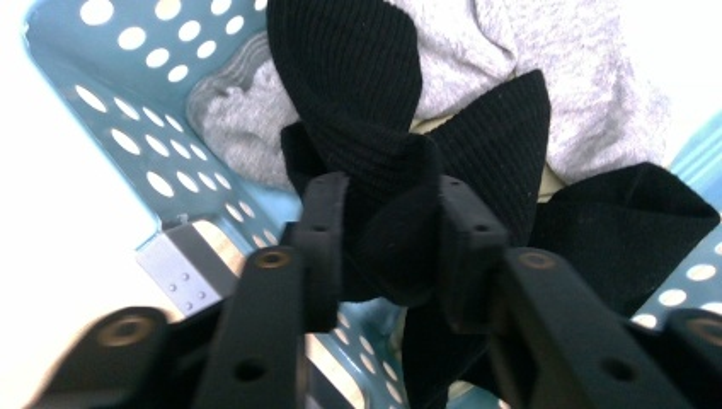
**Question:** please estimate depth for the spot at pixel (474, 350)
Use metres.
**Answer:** 0.122

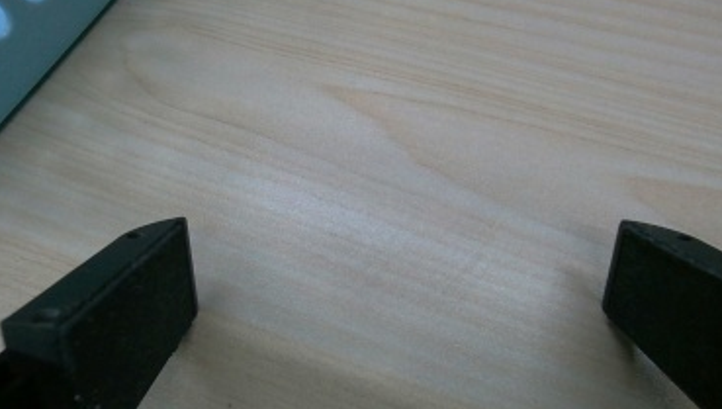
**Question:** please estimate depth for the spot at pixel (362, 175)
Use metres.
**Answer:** 0.149

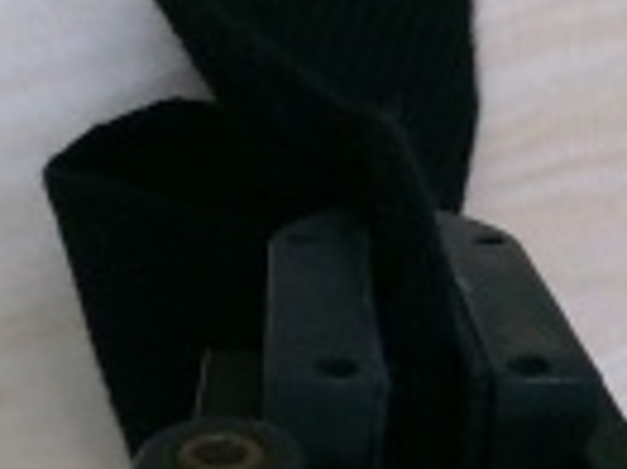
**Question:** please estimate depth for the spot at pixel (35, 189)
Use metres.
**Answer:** 0.187

